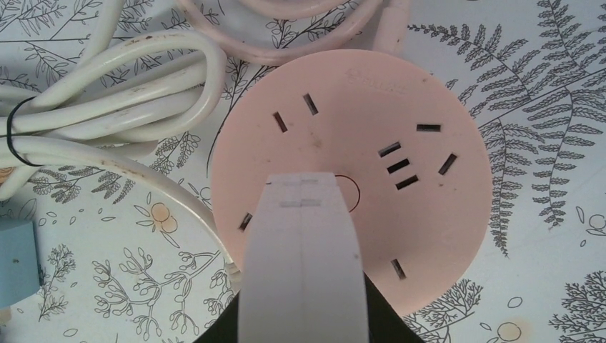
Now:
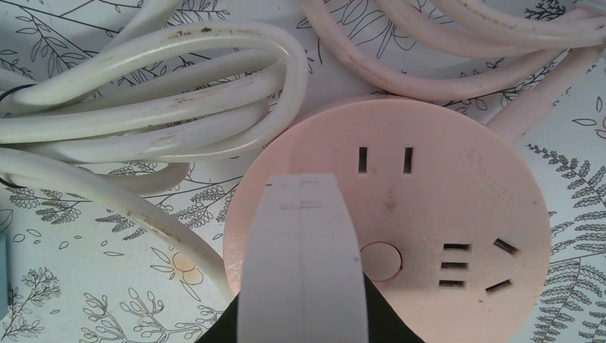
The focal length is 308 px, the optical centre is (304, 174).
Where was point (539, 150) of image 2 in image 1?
[418, 27]
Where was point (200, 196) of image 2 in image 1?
[161, 148]
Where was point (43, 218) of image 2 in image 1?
[56, 200]
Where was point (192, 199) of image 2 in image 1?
[156, 153]
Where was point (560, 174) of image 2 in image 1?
[446, 43]
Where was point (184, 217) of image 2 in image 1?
[153, 171]
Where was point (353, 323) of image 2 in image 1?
on the gripper
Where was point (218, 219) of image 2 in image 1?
[178, 165]
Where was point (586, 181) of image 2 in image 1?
[471, 42]
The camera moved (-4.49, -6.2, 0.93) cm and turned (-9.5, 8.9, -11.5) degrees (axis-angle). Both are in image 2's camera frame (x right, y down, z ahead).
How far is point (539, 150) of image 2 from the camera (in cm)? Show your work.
Same point in image 1: (418, 27)
Lens distortion: small
With the camera's turn undone = (418, 27) rotated by (9.5, -8.9, 11.5) degrees = (407, -8)
Shift in y = -8 - 150 = -158 px
Pixels from centre = -8 - 174 = -182 px
Depth = (focal length · move down - pixels from centre · move ahead) / shift = (308 · (-6.2) - (-182) · 0.93) / (-158) = (-1909.6 - (-169.26)) / (-158) = -1740.34 / (-158) = 11.0 cm
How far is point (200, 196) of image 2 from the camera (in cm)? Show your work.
Same point in image 1: (161, 148)
Lens distortion: small
With the camera's turn undone = (161, 148) rotated by (9.5, -8.9, 11.5) degrees = (106, 53)
Shift in y = 53 - 196 = -143 px
Pixels from centre = 53 - 174 = -121 px
Depth = (focal length · move down - pixels from centre · move ahead) / shift = (308 · (-6.2) - (-121) · 0.93) / (-143) = (-1909.6 - (-112.53)) / (-143) = -1797.07 / (-143) = 12.6 cm
